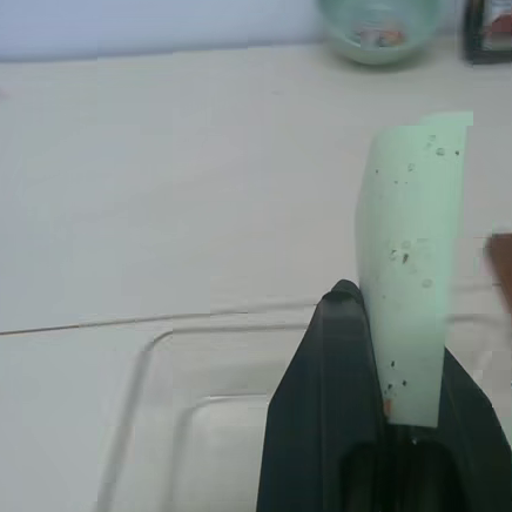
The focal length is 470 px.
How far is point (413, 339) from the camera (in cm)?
6.6
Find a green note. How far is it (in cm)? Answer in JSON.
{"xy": [413, 257], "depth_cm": 6.8}
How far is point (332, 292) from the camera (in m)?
0.085
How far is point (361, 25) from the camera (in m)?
0.465
